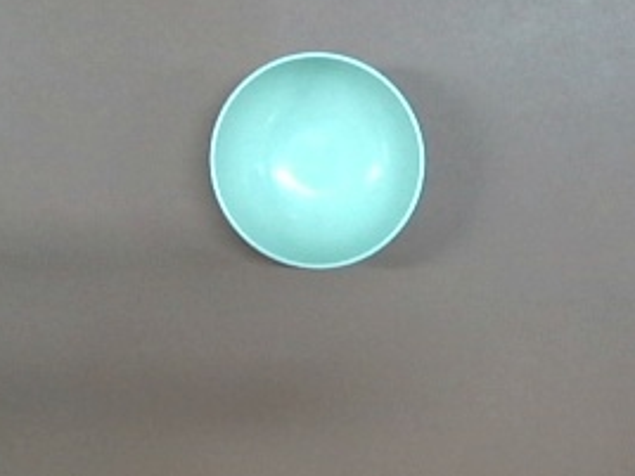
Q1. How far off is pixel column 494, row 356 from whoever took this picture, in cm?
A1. 64.5 cm

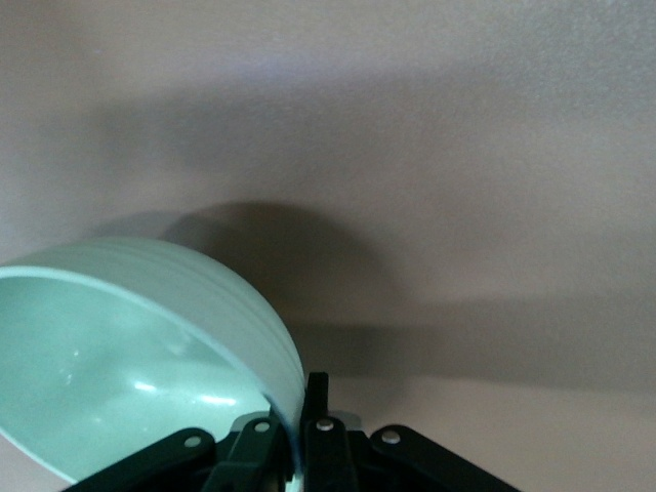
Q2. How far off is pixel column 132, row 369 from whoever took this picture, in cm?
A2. 16.9 cm

